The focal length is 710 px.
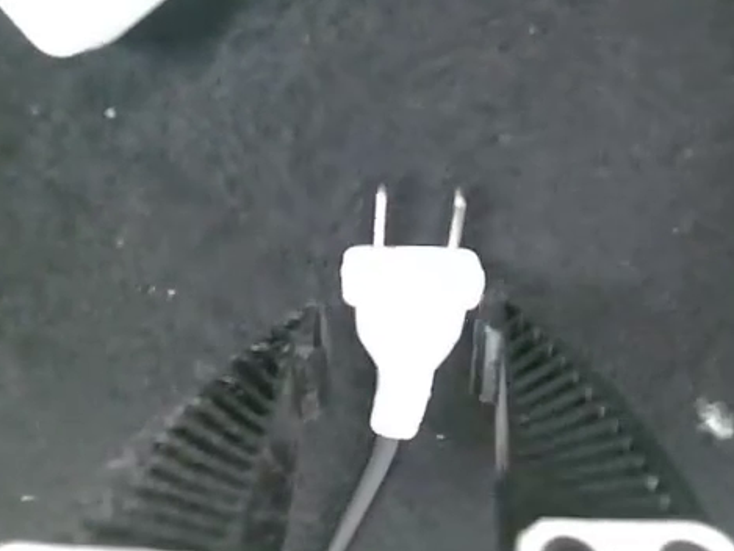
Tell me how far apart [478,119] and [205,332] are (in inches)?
2.49

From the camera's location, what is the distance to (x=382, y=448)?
0.146m

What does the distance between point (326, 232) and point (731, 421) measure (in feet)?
0.309

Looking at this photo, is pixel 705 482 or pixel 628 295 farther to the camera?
pixel 705 482

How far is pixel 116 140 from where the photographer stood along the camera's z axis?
119 millimetres

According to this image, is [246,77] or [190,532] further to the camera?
[246,77]

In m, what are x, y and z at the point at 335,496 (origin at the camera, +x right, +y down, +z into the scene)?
(-0.006, 0.046, 0.151)

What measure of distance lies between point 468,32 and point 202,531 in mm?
82

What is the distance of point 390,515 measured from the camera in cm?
15.4

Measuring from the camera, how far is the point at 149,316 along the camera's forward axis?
0.133 meters

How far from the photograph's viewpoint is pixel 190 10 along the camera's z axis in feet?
0.362

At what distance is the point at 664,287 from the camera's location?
0.438 feet

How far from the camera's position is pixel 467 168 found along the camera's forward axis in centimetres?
12.2

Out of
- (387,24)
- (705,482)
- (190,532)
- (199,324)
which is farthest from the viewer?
(705,482)

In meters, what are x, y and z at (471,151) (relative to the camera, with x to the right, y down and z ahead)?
(0.018, -0.021, 0.121)

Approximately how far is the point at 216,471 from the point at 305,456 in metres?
0.056

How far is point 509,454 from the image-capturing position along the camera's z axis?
9.3cm

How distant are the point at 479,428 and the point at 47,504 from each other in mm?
89

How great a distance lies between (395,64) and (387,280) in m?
0.035

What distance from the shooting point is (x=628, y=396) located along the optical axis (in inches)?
5.66

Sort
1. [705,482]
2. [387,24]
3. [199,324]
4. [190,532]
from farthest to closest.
[705,482], [199,324], [387,24], [190,532]

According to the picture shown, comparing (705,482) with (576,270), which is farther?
(705,482)

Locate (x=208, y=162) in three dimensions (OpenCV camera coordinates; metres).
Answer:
(-0.027, -0.019, 0.121)
